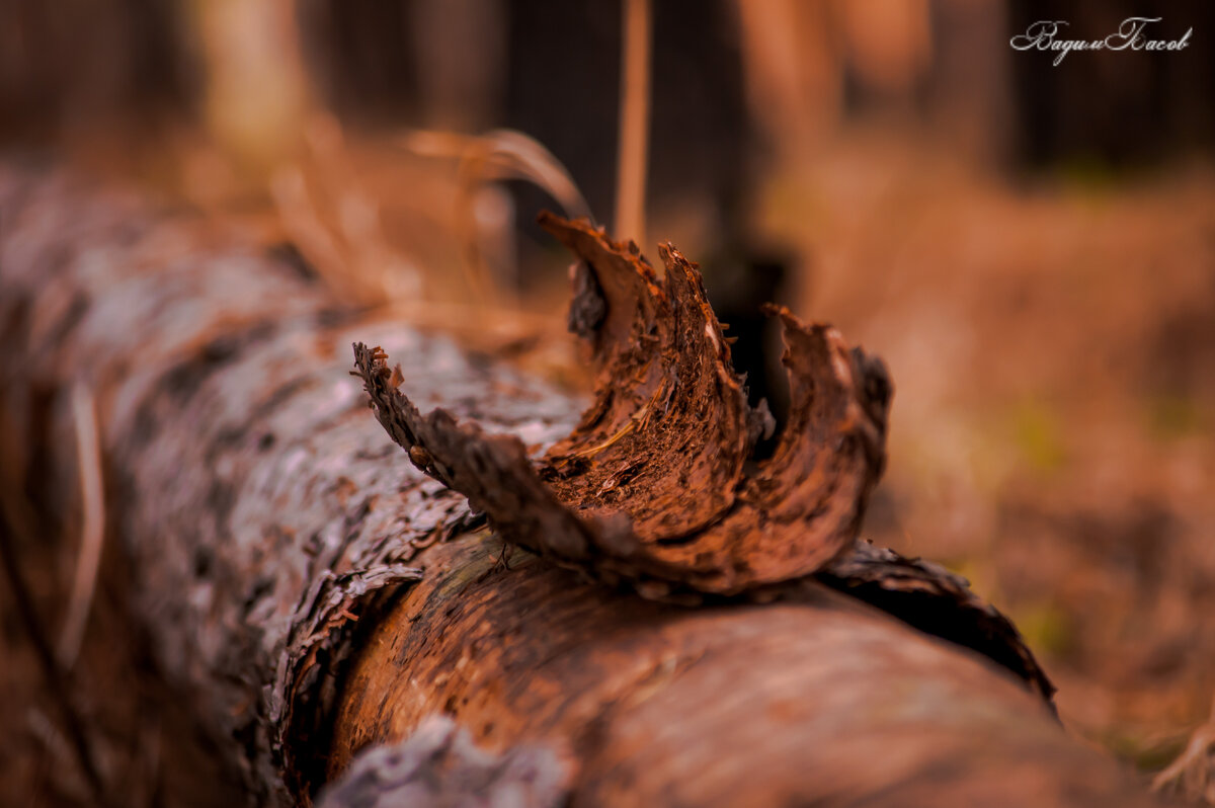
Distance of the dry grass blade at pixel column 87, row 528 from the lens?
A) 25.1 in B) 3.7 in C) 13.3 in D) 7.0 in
C
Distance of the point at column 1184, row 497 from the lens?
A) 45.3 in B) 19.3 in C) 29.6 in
B
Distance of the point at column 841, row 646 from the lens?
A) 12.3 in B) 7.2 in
B
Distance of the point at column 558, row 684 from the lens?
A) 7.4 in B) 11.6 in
A
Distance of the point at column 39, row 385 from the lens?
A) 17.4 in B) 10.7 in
A
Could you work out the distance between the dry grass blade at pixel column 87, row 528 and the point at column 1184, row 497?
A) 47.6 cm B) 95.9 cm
A
